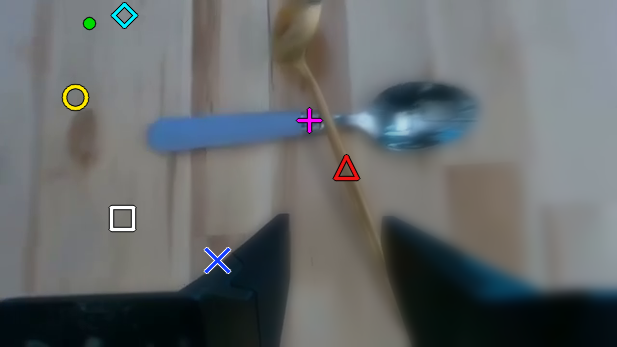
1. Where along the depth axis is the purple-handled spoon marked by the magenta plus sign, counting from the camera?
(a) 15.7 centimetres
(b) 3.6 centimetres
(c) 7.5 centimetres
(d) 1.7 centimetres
a
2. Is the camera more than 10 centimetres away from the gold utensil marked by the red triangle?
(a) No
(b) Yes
b
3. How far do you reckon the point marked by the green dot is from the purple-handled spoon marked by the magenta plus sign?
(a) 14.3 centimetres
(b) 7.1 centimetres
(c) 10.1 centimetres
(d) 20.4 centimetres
a
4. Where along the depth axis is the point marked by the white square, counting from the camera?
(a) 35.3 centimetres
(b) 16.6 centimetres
b
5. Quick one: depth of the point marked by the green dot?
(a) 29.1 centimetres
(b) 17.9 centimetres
b
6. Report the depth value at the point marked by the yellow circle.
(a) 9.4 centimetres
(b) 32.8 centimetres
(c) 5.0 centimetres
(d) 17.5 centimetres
d
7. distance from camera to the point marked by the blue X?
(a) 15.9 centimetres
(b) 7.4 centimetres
a
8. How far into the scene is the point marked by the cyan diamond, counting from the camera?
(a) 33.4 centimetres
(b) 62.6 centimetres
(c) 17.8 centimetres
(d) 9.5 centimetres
c
